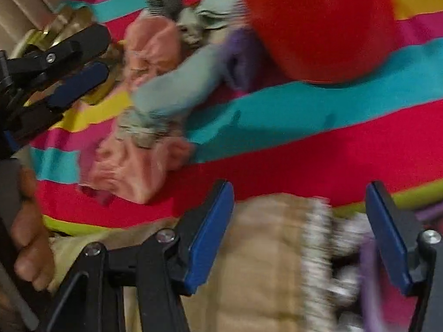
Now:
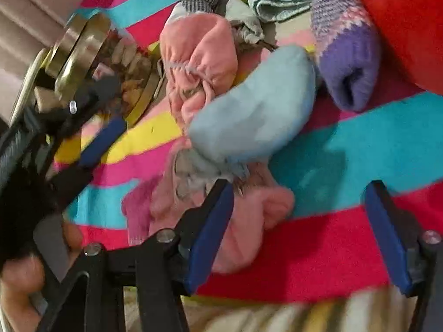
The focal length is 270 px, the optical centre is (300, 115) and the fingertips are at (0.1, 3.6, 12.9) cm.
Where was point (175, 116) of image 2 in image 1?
[128, 90]
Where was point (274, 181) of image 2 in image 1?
[183, 135]
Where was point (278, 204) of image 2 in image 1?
[180, 148]
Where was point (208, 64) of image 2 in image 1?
[156, 53]
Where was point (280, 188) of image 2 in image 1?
[185, 138]
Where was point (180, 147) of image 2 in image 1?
[127, 110]
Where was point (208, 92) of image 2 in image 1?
[153, 73]
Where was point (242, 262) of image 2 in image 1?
[150, 192]
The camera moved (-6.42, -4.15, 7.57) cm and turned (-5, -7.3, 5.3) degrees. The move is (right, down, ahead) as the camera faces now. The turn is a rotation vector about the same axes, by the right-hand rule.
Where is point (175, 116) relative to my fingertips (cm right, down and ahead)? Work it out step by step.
In image 1: (128, 90)
Lens distortion: large, but it mostly cancels out here
With the camera's turn undone = (128, 90) rotated by (5, 7.3, -5.3) degrees = (169, 82)
Shift in y = 82 - 116 = -34 px
Pixels from centre = 82 - 115 = -33 px
Depth = (focal length * move down - pixels from centre * move ahead) / shift = (270 * (-4.15) - (-33) * 7.57) / (-34) = (-1120.5 - (-249.81)) / (-34) = -870.69 / (-34) = 25.6 cm
Right of the camera: about -12.8 cm
Down from the camera: about 0.2 cm
From the fingertips = (right, down, depth) - fingertips = (-12.8, 0.2, 25.6) - (0.1, 3.6, 12.9) = (-12.9, -3.4, 12.7) cm
Between the fingers? no
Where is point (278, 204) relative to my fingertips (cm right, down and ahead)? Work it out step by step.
In image 1: (180, 148)
Lens distortion: large, but it mostly cancels out here
With the camera's turn undone = (180, 148) rotated by (5, 7.3, -5.3) degrees = (222, 132)
Shift in y = 132 - 204 = -72 px
Pixels from centre = 132 - 115 = 17 px
Depth = (focal length * move down - pixels from centre * move ahead) / shift = (270 * (-4.15) - 17 * 7.57) / (-72) = (-1120.5 - 128.69) / (-72) = -1249.19 / (-72) = 17.3 cm
Right of the camera: about -1.5 cm
Down from the camera: about 6.0 cm
From the fingertips = (right, down, depth) - fingertips = (-1.5, 6.0, 17.3) - (0.1, 3.6, 12.9) = (-1.6, 2.4, 4.4) cm
Between the fingers? no
